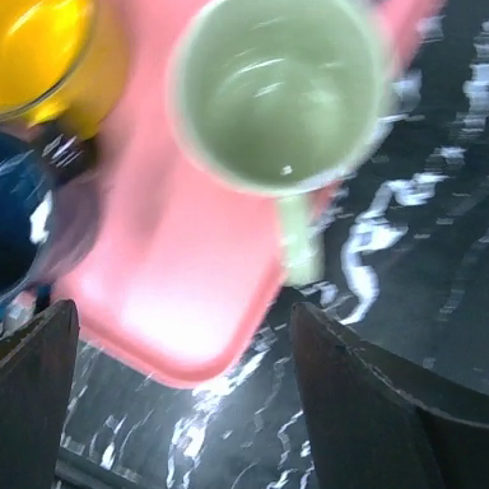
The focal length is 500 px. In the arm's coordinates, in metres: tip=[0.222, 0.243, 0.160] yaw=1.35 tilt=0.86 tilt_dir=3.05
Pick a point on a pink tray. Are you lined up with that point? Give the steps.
Pink tray: at (184, 279)
Going straight down, the gripper lands at: (224, 272)
Gap right in the image ≈ -0.024 m
Gap up in the image ≈ -0.004 m
Image right, in the arm's axes = (cos(yaw), sin(yaw)) = (cos(1.35), sin(1.35)) = (0.219, 0.976)
Image up, in the arm's axes = (-sin(yaw), cos(yaw)) = (-0.976, 0.219)
Move = gap right * image right + gap up * image up = -0.024 * (0.219, 0.976) + (-0.004) * (-0.976, 0.219) = (-0.001, -0.024) m
Target = tip + move = (0.222, 0.243) + (-0.001, -0.024) = (0.221, 0.219) m
Length of the move = sqrt((-0.001)^2 + (-0.024)^2) = 0.024 m
Lined up (within 0.02 m)? 0.024 >= 0.02, so no
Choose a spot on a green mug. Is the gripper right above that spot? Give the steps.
Green mug: at (279, 82)
Going straight down, the gripper lands at: (224, 272)
Gap right in the image ≈ 0.033 m
Gap up in the image ≈ 0.108 m
Image right, in the arm's axes = (cos(yaw), sin(yaw)) = (cos(1.35), sin(1.35)) = (0.219, 0.976)
Image up, in the arm's axes = (-sin(yaw), cos(yaw)) = (-0.976, 0.219)
Move = gap right * image right + gap up * image up = 0.033 * (0.219, 0.976) + 0.108 * (-0.976, 0.219) = (-0.098, 0.056) m
Target = tip + move = (0.222, 0.243) + (-0.098, 0.056) = (0.124, 0.299) m
Length of the move = sqrt((-0.098)^2 + 0.056^2) = 0.113 m
Lined up (within 0.02 m)? 0.113 >= 0.02, so no
